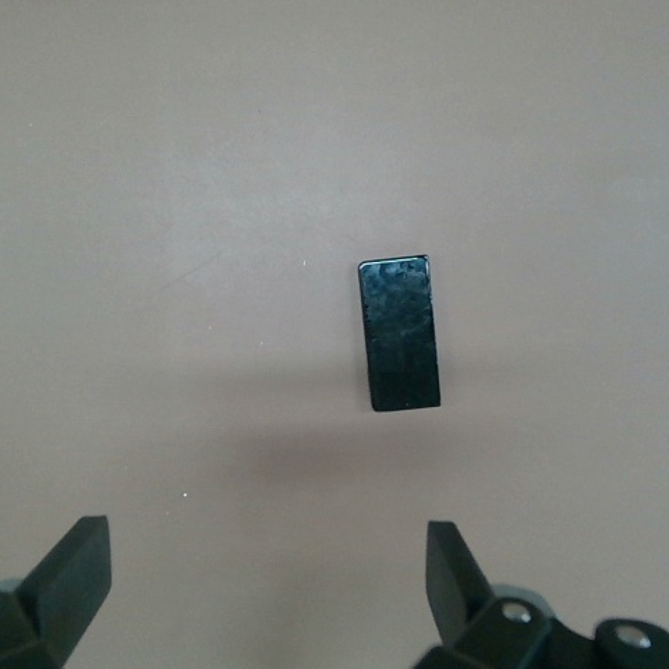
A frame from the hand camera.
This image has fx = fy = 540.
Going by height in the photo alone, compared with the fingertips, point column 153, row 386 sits higher.
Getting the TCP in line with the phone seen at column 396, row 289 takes 0.104 metres to the right and 0.063 metres up.
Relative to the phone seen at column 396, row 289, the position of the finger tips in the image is lower.
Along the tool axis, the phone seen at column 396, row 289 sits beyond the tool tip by 0.394 metres.
